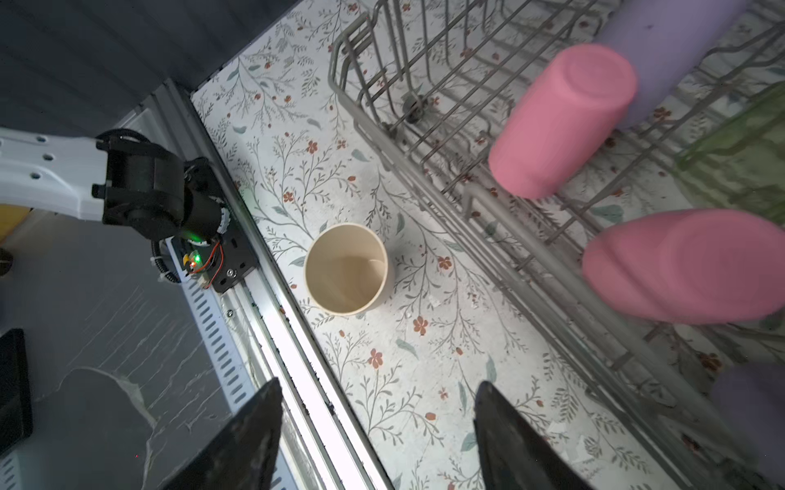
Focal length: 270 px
can u tell if the pink plastic tumbler at (570, 108) is left or right of gripper
Right
Give the along-axis distance from the fingertip plane to the pink plastic tumbler at (570, 108). No need to be exact.
146 mm
Q: lateral offset of the lilac plastic tumbler at (663, 34) from the end effector's fingertips. No need to be exact.
205 mm to the right
fingertips to the lilac plastic tumbler at (663, 34), forward component along the gripper's axis only? No need to be exact.
181 mm
